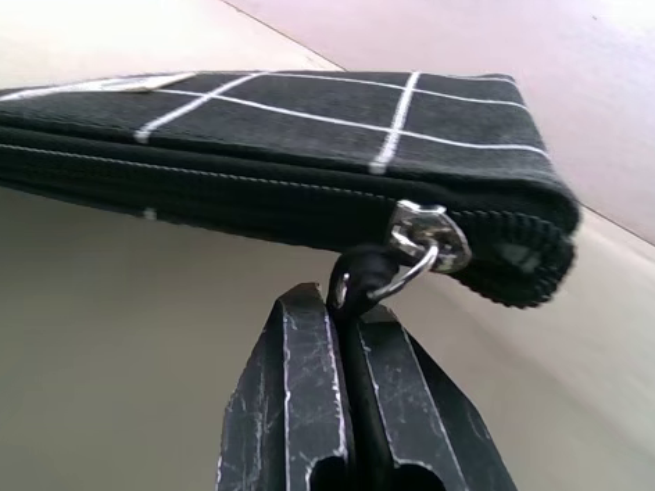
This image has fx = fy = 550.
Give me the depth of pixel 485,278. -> 8.7 cm
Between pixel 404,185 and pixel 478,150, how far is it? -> 2.4 cm
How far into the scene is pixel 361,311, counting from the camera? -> 8.1 cm
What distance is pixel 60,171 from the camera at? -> 9.4 cm
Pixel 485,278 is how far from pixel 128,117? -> 7.5 cm
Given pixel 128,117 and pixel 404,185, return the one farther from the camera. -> pixel 128,117
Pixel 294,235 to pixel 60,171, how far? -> 4.5 cm
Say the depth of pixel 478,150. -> 10.0 cm
